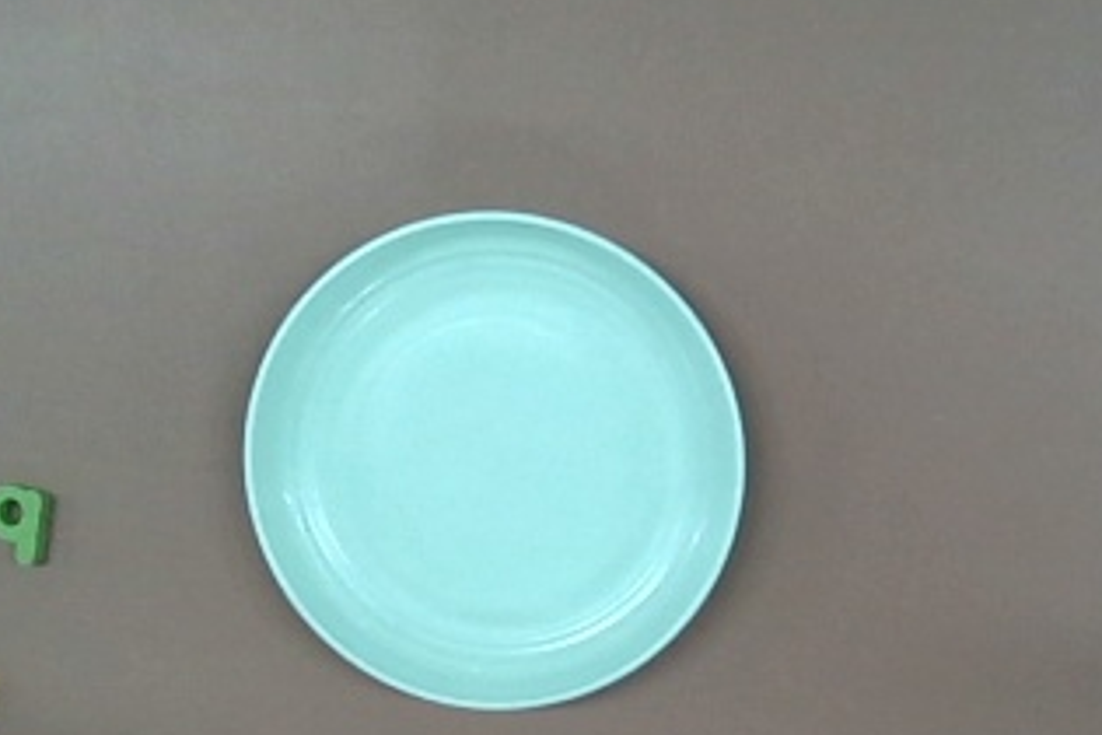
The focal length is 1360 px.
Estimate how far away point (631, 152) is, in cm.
53.7
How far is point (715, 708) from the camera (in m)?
0.579
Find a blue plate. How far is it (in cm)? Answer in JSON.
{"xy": [495, 446], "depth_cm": 55.5}
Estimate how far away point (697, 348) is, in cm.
52.8
